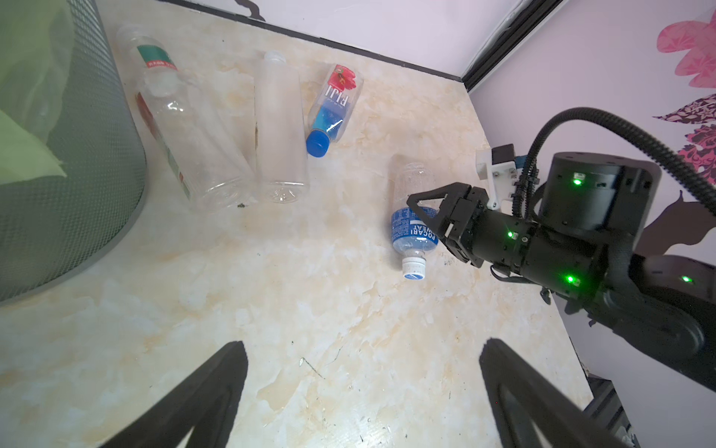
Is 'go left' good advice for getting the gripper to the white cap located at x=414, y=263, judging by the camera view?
no
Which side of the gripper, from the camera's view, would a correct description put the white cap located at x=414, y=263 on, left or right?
right
